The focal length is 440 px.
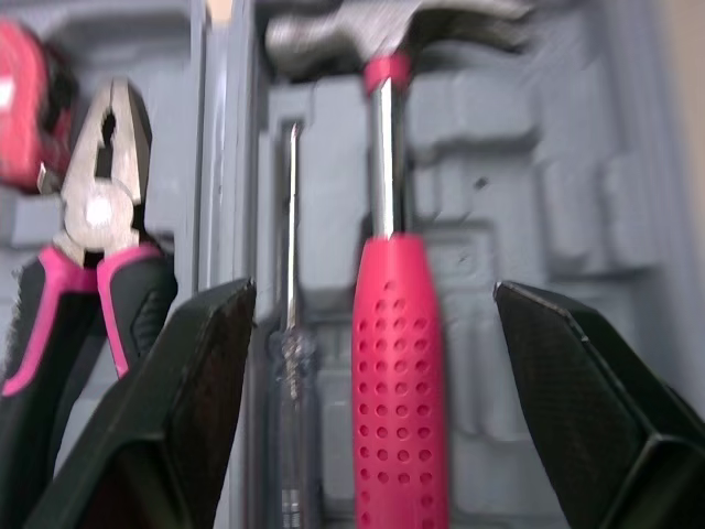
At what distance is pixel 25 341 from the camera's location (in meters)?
0.12

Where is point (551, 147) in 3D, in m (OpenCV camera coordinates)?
(0.056, -0.033, 0.120)

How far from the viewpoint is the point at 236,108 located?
5.06 inches

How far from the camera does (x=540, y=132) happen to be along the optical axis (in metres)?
0.12

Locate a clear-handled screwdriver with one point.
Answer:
[290, 375]

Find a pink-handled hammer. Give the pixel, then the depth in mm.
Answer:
(399, 364), 106 mm

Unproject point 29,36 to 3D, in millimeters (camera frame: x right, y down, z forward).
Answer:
(-106, -75, 140)

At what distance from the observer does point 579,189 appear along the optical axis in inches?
4.62

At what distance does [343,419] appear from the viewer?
0.386 feet

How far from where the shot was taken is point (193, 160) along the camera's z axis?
12.6 cm

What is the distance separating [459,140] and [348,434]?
0.287ft

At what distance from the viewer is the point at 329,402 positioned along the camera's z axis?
0.12 meters

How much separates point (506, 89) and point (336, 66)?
0.05 metres

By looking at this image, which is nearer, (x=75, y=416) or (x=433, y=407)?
(x=433, y=407)

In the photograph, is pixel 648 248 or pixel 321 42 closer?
pixel 648 248

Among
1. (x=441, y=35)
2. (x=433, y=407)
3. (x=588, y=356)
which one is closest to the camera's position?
(x=588, y=356)

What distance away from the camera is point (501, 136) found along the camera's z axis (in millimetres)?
120

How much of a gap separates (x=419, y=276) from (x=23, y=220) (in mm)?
128

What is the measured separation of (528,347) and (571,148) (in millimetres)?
62
